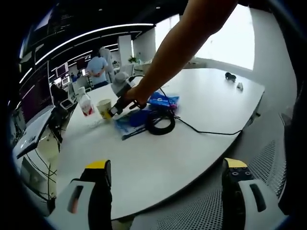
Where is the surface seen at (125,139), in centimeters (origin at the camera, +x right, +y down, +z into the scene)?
(-12.5, 7.0, 31.2)

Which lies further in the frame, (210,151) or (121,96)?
(121,96)

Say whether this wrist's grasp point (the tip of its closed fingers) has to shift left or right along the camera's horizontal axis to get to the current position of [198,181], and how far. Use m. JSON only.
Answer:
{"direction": "right", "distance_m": 0.086}

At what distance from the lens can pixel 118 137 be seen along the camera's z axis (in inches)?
12.58

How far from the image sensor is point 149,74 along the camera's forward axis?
26.7 centimetres

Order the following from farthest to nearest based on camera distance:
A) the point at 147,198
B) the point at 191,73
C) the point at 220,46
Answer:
the point at 220,46, the point at 191,73, the point at 147,198

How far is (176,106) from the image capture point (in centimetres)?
40.3

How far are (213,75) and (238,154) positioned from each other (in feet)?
3.859

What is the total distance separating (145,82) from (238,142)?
35.5 centimetres

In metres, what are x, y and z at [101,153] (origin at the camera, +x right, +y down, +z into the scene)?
(-0.191, 0.110, 0.261)

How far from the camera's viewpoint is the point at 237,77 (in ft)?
3.891

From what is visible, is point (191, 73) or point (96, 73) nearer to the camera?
point (191, 73)

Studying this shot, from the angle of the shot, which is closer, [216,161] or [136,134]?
[216,161]

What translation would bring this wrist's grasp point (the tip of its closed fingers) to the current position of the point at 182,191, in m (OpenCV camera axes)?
(0.047, 0.111, 0.055)

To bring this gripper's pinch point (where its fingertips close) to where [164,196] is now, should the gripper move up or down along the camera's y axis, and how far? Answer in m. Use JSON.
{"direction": "down", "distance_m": 0.113}

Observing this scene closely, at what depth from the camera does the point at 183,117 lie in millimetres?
389

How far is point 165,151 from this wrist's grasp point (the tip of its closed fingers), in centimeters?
14.8

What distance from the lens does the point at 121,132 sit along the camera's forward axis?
31.5 centimetres

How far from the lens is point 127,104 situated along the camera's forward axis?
0.363 m

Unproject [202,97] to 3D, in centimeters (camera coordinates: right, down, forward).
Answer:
(22.6, -11.6, 54.0)

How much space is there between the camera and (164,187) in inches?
7.18

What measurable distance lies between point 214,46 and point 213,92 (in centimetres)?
241.4

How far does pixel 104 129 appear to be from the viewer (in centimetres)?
35.2

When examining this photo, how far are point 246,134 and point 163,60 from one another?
14.34 inches

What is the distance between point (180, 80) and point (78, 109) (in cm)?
87.3

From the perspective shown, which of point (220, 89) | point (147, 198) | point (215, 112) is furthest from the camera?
point (220, 89)

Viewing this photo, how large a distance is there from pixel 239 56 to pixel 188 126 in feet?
8.154
